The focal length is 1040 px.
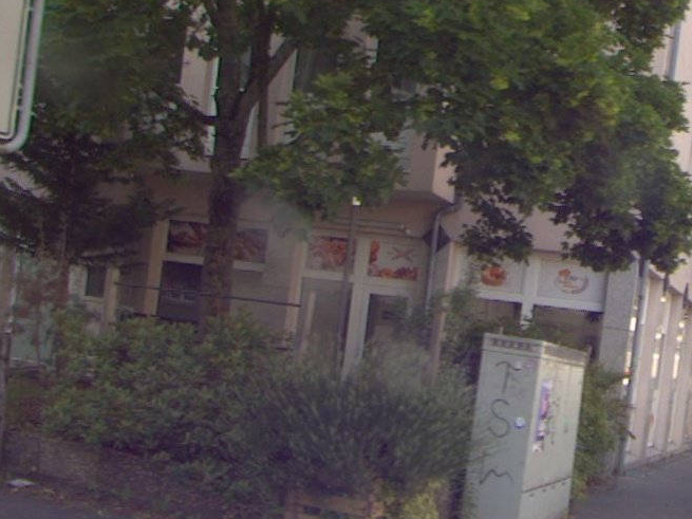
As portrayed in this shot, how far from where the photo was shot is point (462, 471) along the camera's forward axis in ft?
24.7

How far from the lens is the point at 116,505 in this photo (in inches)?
327

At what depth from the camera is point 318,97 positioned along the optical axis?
766 centimetres

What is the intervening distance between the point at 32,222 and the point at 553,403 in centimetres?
1114

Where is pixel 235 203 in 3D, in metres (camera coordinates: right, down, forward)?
(-1.13, -0.55, 11.62)

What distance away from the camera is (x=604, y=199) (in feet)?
29.6

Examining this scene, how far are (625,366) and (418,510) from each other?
28.6 feet

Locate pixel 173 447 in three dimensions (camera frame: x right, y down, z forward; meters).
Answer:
(-1.27, 1.38, 8.15)

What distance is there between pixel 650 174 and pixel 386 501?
191 inches

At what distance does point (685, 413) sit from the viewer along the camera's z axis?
73.0 feet

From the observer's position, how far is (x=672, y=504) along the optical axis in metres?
13.0

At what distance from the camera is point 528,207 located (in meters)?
8.02

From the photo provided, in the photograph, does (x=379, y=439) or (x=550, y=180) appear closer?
(x=379, y=439)

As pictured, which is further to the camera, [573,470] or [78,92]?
[573,470]

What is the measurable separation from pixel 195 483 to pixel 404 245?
9.89m

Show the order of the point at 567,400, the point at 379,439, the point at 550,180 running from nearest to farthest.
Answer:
the point at 379,439 → the point at 550,180 → the point at 567,400

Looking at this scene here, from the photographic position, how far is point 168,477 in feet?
25.4

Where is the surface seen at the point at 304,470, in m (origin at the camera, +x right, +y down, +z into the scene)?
(-0.28, 1.41, 7.26)

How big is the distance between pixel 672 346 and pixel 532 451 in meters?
12.7

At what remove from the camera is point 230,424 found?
7724 mm

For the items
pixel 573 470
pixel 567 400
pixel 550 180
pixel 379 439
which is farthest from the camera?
pixel 573 470

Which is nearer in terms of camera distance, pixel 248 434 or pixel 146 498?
pixel 248 434

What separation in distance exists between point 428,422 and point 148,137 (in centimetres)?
922
